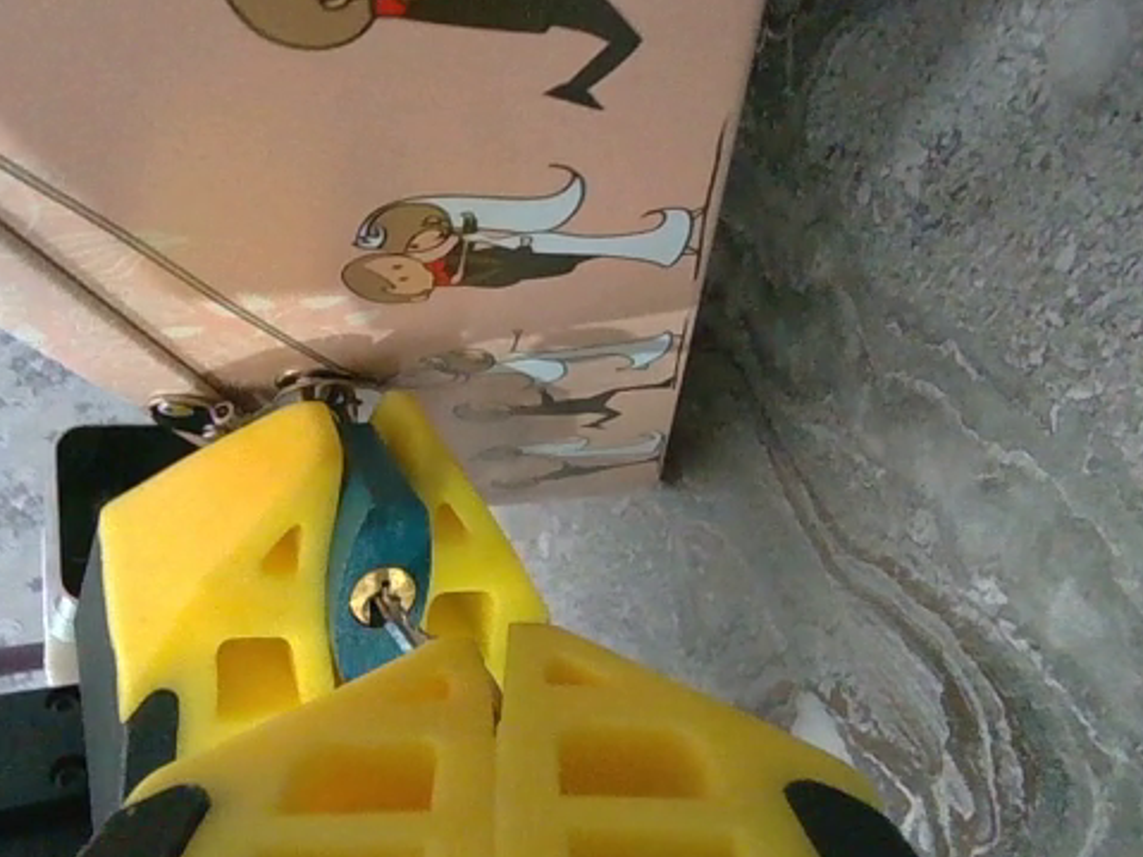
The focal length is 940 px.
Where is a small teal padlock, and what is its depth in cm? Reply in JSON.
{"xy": [359, 516], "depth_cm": 10.9}
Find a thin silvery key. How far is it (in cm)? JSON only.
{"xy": [406, 624], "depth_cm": 11.3}
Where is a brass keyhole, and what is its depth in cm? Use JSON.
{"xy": [368, 583], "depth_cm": 11.0}
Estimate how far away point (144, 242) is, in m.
0.093
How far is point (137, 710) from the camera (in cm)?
10.5
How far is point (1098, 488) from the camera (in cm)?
11.5
